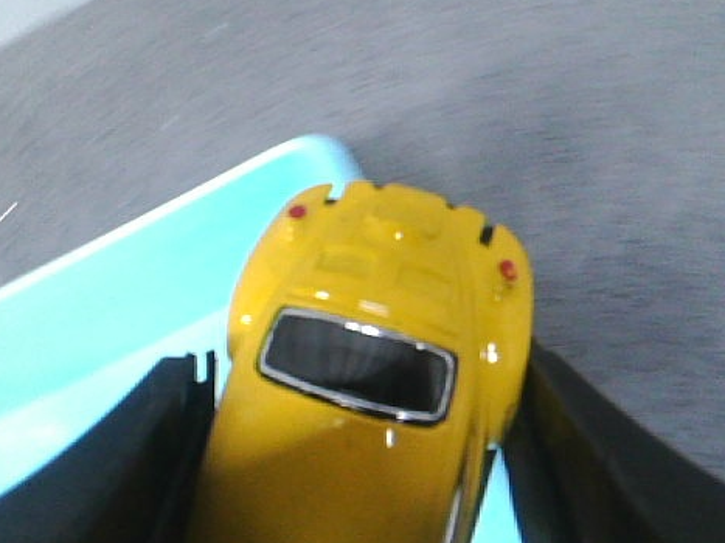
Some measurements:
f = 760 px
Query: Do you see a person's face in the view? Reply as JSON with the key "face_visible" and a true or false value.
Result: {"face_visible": false}
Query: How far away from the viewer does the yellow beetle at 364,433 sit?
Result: Depth: 97mm.
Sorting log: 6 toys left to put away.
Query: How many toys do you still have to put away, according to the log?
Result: 6 toys
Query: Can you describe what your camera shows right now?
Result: A yellow toy car with a dark window and small red details is close to my camera, between dark gripper fingers. Behind it is a flat turquoise object with a rounded corner. The surface around that is dark grey and blurry.
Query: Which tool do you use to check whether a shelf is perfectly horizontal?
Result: A spirit level
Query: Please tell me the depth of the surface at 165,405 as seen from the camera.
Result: That's 99mm.
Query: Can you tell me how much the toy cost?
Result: I can't tell its price from a photo.
